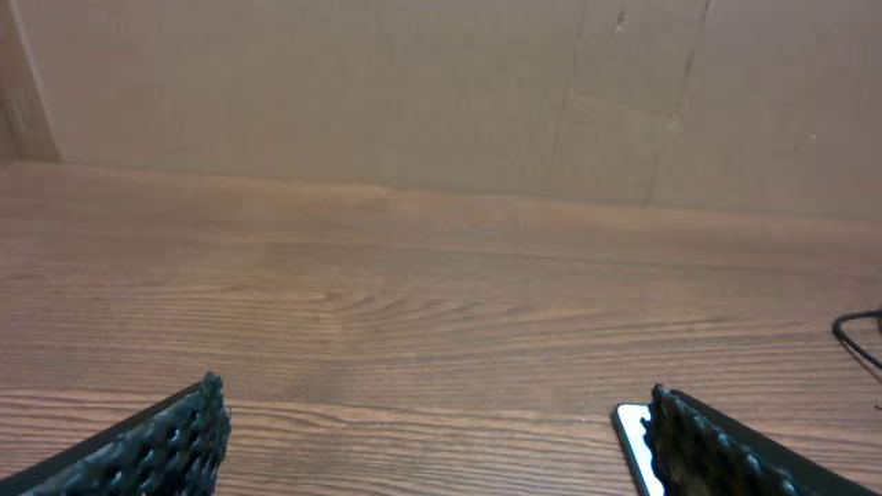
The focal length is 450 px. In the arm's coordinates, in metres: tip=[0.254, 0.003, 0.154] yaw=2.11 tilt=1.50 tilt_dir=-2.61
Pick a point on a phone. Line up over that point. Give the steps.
Phone: pixel (631, 412)
Spot straight below the gripper: below the image
Offset right in the image ≈ 0.144 m
Offset up in the image ≈ 0.142 m
Image right, in the arm's axes = (cos(yaw), sin(yaw)) = (cos(2.11), sin(2.11)) = (-0.513, 0.858)
Image up, in the arm's axes = (-sin(yaw), cos(yaw)) = (-0.858, -0.513)
Move = offset right × image right + offset up × image up = 0.144 × (-0.513, 0.858) + 0.142 × (-0.858, -0.513) = (-0.196, 0.051) m
Goal = tip + move = (0.254, 0.003) + (-0.196, 0.051) = (0.058, 0.054) m
Distance to move = √((-0.196)² + 0.051²) = 0.203 m
Lined up to begin with (within 0.02 m)? 0.203 ≥ 0.02, so no
